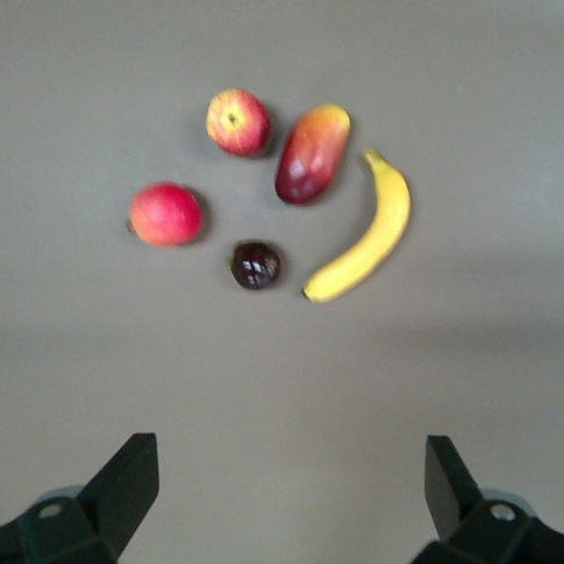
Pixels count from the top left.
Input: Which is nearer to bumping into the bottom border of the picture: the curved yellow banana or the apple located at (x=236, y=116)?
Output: The curved yellow banana
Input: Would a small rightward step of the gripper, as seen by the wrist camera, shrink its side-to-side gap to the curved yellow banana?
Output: Yes
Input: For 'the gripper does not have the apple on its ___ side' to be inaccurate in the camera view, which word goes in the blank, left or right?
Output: Left
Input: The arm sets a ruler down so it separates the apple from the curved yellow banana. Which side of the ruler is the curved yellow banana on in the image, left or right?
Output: Right
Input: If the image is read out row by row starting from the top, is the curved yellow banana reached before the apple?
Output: No
